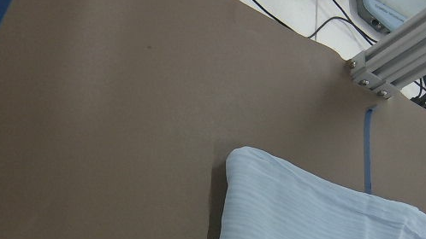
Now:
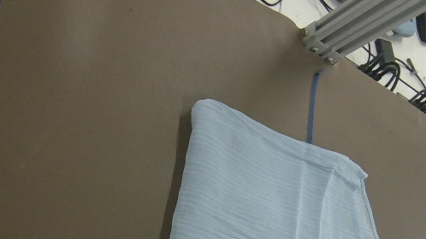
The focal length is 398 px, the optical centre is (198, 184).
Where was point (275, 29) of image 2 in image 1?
[318, 62]
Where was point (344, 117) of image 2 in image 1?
[406, 159]
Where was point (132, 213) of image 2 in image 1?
out of view
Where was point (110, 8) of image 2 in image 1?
[126, 47]
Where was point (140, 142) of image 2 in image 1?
[165, 205]
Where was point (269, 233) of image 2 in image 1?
out of view
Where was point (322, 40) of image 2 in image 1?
[373, 72]
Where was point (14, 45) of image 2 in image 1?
[8, 94]
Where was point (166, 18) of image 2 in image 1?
[192, 55]
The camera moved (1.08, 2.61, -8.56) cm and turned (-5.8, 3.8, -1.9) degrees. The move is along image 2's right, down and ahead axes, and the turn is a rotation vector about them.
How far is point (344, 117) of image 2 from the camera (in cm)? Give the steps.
Match in image 1: (406, 159)
Lens distortion: small
Corrected for the turn = (406, 159) rotated by (5.8, -3.8, 1.9) degrees = (377, 126)
Shift in x = 377 - 344 = 33 px
Pixels from centre = 377 - 198 = 179 px
Depth = (focal length * move right - pixels from centre * move ahead) / shift = (398 * 1.08 - 179 * (-8.56)) / 33 = (429.84 - (-1532.24)) / 33 = 1962.08 / 33 = 59.5 cm
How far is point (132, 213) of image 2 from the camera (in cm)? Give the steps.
Match in image 1: out of view, so can't triangulate
Depth: about 38.2 cm
